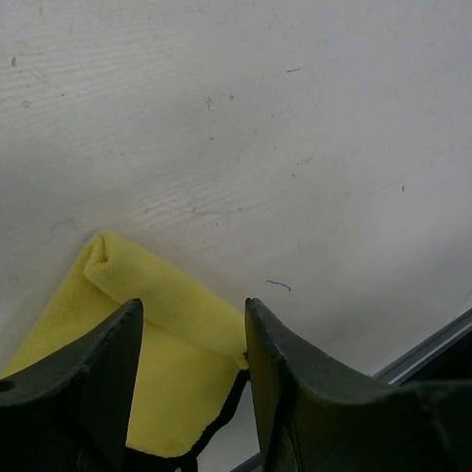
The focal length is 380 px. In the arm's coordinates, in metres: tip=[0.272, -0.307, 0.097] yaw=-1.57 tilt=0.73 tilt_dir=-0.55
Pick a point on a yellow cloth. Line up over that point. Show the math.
Yellow cloth: pixel (193, 341)
Spot straight below the gripper: (145, 256)
Error right in the image ~ 0.028 m
Error up in the image ~ -0.058 m
Image right, in the arm's axes = (cos(yaw), sin(yaw)) = (cos(-1.57), sin(-1.57)) = (0.001, -1.000)
Image up, in the arm's axes = (-sin(yaw), cos(yaw)) = (1.000, 0.001)
Move = error right * image right + error up * image up = 0.028 * (0.001, -1.000) + (-0.058) * (1.000, 0.001) = (-0.058, -0.028) m
Goal = tip + move = (0.272, -0.307) + (-0.058, -0.028) = (0.214, -0.335) m
Length of the move = sqrt((-0.058)**2 + (-0.028)**2) = 0.064 m
Lined up already (within 0.02 m)? 0.064 >= 0.02, so no
